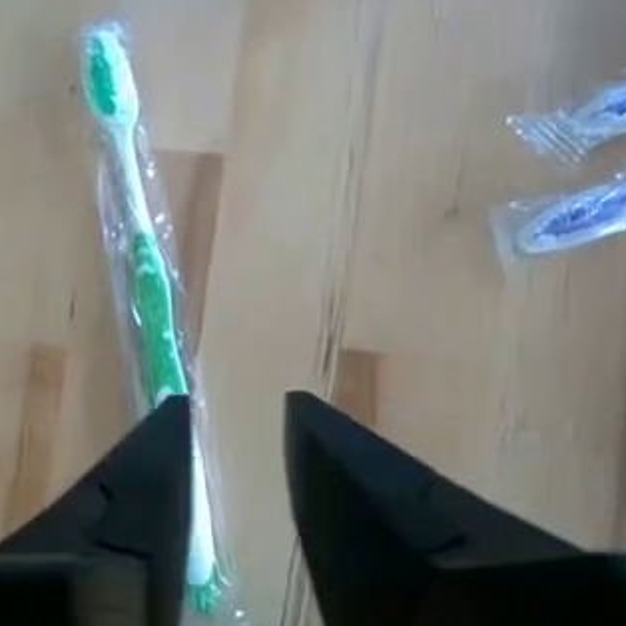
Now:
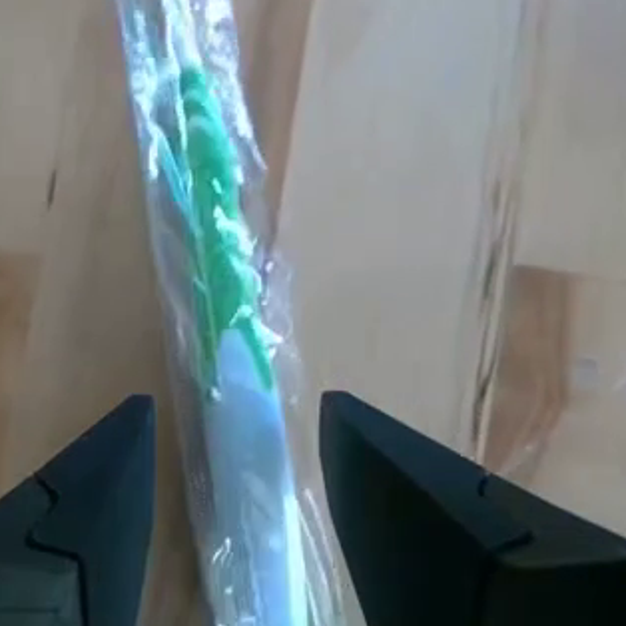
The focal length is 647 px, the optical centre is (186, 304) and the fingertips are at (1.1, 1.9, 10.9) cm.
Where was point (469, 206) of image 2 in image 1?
[314, 313]
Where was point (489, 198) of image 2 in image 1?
[327, 309]
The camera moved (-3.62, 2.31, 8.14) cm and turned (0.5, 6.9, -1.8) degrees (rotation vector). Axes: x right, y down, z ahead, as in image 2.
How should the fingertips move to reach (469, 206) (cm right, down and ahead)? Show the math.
Match in image 1: (314, 313)
Lens distortion: small
Without the rotation = (314, 313) rotated by (-0.5, -6.9, 1.8) degrees = (234, 321)
Disparity in x = 234 − 469 = -235 px
Pixels from centre = 234 − 186 = 48 px
Depth = (focal length × move right − pixels from centre × move ahead) / disparity = (647 × (-3.62) − 48 × 8.14) / (-235) = (-2342.14 − 390.72) / (-235) = -2732.86 / (-235) = 11.6 cm
Right of the camera = (x − centre x) × depth / focal length = (469 − 186) × 11.6 / 647 = 5.1 cm
Down from the camera = (y − centre y) × depth / focal length = (206 − 304) × 11.6 / 647 = -1.8 cm
From the fingertips = (right, down, depth) − fingertips = (5.1, -1.8, 11.6) − (1.1, 1.9, 10.9) = (4.0, -3.7, 0.7) cm
Between the fingers? no
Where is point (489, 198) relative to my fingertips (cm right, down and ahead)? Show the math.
Match in image 1: (327, 309)
Lens distortion: small
Without the rotation = (327, 309) rotated by (-0.5, -6.9, 1.8) degrees = (247, 318)
Disparity in x = 247 − 489 = -242 px
Pixels from centre = 247 − 186 = 61 px
Depth = (focal length × move right − pixels from centre × move ahead) / disparity = (647 × (-3.62) − 61 × 8.14) / (-242) = (-2342.14 − 496.54) / (-242) = -2838.68 / (-242) = 11.7 cm
Right of the camera = (x − centre x) × depth / focal length = (489 − 186) × 11.7 / 647 = 5.5 cm
Down from the camera = (y − centre y) × depth / focal length = (198 − 304) × 11.7 / 647 = -1.9 cm
From the fingertips = (right, down, depth) − fingertips = (5.5, -1.9, 11.7) − (1.1, 1.9, 10.9) = (4.4, -3.8, 0.8) cm
Between the fingers? no
